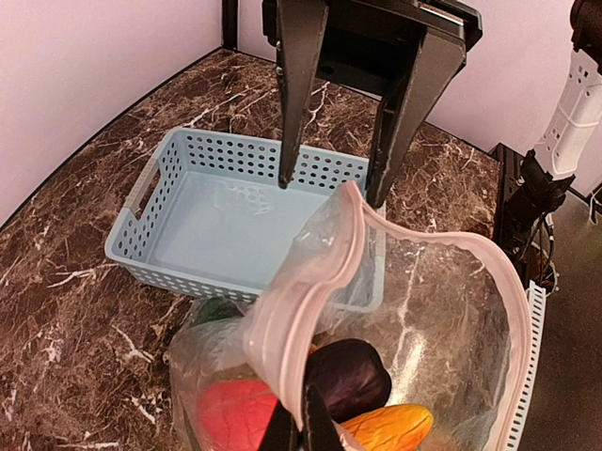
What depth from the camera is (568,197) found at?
1.811ft

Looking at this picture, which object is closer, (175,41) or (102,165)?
(102,165)

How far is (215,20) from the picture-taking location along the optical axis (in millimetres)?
673

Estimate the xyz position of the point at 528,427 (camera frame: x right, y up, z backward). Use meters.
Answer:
(0.320, -0.274, -0.296)

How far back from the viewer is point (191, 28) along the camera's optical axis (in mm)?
619

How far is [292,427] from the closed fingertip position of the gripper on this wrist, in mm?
26

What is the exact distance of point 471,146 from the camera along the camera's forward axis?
0.60 meters

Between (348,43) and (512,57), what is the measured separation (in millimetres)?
574

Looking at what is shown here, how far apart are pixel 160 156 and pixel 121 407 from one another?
311mm

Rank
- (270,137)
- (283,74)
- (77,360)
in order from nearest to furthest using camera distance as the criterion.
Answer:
(283,74), (77,360), (270,137)

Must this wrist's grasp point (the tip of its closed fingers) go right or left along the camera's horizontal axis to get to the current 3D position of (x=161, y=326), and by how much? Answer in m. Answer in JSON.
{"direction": "left", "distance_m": 0.158}

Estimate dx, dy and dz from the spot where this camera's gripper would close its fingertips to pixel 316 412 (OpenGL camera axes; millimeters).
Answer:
(4, 7, 20)

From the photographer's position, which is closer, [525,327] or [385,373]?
[525,327]

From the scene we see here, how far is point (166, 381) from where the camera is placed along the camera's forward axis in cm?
31.4

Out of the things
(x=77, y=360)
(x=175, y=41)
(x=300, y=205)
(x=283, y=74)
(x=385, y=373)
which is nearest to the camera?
(x=283, y=74)

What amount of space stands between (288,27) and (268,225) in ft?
1.11

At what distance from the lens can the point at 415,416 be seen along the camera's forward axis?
0.546 feet

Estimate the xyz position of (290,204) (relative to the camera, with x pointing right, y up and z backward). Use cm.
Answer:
(-0.4, 3.2, -45.9)

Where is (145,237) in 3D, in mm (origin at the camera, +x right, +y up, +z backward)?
(-187, -13, -380)

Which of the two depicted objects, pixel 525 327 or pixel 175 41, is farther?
pixel 175 41

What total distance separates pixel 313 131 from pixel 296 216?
195 mm

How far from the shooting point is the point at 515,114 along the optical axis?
21.68 inches

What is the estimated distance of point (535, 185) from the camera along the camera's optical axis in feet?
1.27

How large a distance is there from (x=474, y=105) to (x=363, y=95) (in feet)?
0.82

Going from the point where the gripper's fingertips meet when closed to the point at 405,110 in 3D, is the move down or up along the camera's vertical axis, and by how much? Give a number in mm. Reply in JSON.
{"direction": "up", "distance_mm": 99}

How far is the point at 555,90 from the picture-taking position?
46.4 centimetres

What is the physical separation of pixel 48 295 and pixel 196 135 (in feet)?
1.00
